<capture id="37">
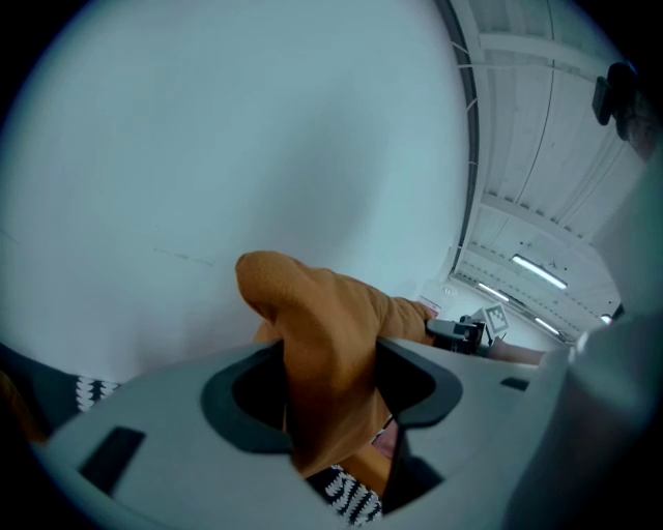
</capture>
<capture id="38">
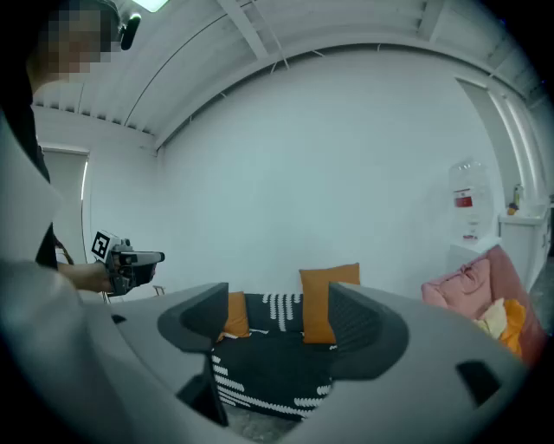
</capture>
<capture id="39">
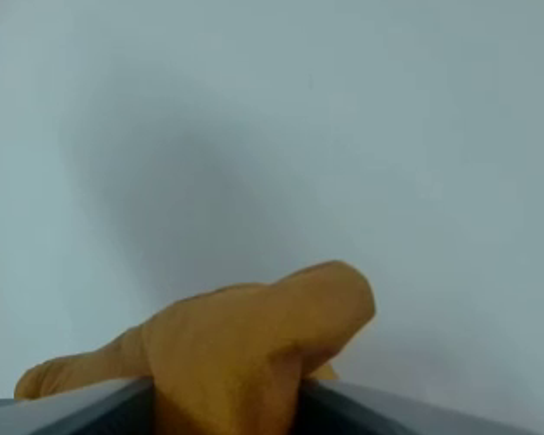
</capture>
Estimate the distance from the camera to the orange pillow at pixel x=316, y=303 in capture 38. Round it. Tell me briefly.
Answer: Depth: 71 cm.
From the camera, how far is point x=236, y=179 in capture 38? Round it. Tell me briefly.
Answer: I'd say 105 cm.
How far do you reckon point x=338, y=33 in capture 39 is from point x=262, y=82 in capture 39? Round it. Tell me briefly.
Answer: About 11 cm, straight-line.
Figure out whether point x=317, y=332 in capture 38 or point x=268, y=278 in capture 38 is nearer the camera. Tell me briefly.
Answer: Point x=317, y=332 in capture 38, by the look of it.
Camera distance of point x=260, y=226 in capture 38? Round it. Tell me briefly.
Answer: Depth: 99 cm.
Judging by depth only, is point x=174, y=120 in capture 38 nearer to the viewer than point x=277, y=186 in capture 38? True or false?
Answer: false
